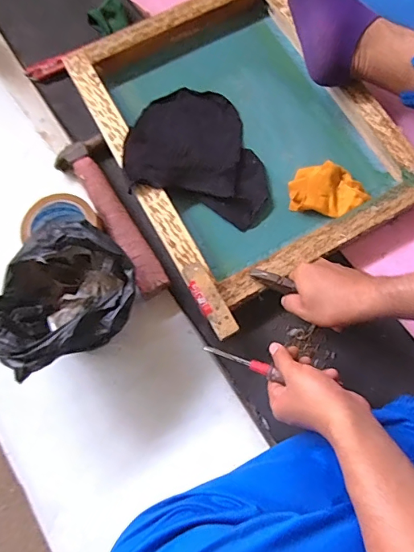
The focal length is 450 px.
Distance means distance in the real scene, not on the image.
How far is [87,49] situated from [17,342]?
0.464 m

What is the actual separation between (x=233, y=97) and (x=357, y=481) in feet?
1.804

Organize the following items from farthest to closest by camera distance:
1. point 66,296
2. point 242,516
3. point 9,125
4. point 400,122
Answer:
point 9,125, point 400,122, point 66,296, point 242,516

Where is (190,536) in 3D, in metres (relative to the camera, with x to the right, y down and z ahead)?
(-0.013, 0.231, 0.421)

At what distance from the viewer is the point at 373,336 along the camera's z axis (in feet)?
1.923

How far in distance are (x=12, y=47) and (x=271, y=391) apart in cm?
67.4

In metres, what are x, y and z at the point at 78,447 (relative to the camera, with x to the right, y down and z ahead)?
(-0.157, 0.212, 0.597)

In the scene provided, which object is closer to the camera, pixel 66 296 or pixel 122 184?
pixel 66 296

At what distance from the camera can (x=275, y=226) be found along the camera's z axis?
0.642 m

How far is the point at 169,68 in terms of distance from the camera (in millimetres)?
710

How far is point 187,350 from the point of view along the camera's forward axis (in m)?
0.619

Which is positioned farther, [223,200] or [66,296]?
[223,200]

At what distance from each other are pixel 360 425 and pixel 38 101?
0.654m

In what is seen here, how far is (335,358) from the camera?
0.592m

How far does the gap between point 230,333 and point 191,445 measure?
0.507 ft

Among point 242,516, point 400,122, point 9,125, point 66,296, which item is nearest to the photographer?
point 242,516

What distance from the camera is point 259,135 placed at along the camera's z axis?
2.240ft

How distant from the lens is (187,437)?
0.597 meters

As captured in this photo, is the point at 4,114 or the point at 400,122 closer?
the point at 400,122

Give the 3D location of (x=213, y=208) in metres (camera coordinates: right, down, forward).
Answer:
(0.012, -0.098, 0.651)

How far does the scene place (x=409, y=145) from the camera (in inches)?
24.09

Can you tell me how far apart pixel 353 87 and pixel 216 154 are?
22.9 cm

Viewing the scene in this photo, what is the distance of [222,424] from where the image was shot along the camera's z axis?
1.950 feet
